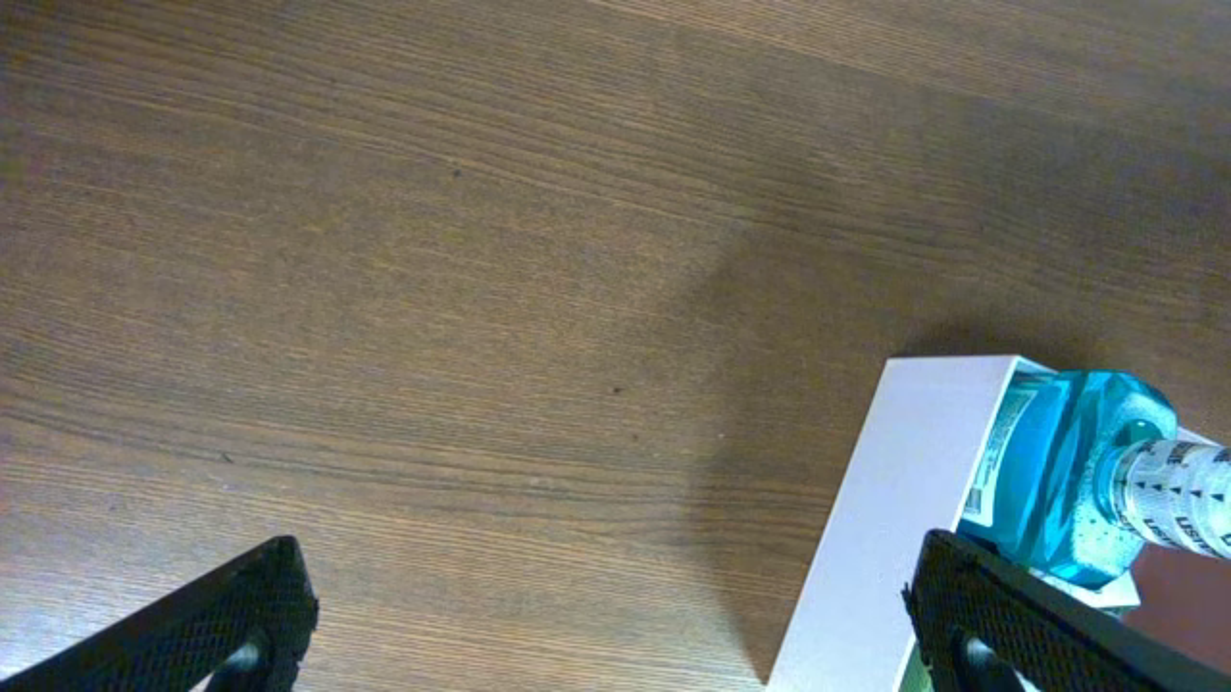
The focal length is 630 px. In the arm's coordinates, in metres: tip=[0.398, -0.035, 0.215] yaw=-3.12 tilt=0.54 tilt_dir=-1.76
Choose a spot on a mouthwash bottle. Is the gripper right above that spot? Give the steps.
Mouthwash bottle: at (1091, 487)
Spot straight below the gripper: (560, 442)
Offset right in the image ≈ 0.172 m
Offset up in the image ≈ -0.005 m
Image right, in the arm's axes = (cos(yaw), sin(yaw)) = (cos(-3.12), sin(-3.12)) = (-1.000, -0.022)
Image up, in the arm's axes = (-sin(yaw), cos(yaw)) = (0.022, -1.000)
Move = offset right · image right + offset up · image up = 0.172 · (-1.000, -0.022) + (-0.005) · (0.022, -1.000) = (-0.172, 0.001) m
New position = tip + move = (0.398, -0.035) + (-0.172, 0.001) = (0.226, -0.034) m
Length of the move = √((-0.172)² + 0.001²) = 0.172 m
Lined up (within 0.02 m)? 0.172 ≥ 0.02, so no
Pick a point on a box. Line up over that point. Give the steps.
Box: at (849, 642)
Spot straight below the gripper: (560, 442)
Offset right in the image ≈ 0.131 m
Offset up in the image ≈ -0.088 m
Image right, in the arm's axes = (cos(yaw), sin(yaw)) = (cos(-3.12), sin(-3.12)) = (-1.000, -0.022)
Image up, in the arm's axes = (-sin(yaw), cos(yaw)) = (0.022, -1.000)
Move = offset right · image right + offset up · image up = 0.131 · (-1.000, -0.022) + (-0.088) · (0.022, -1.000) = (-0.133, 0.085) m
New position = tip + move = (0.398, -0.035) + (-0.133, 0.085) = (0.265, 0.050) m
Length of the move = √((-0.133)² + 0.085²) = 0.158 m
Lined up before the move (within 0.02 m)? 0.158 ≥ 0.02, so no
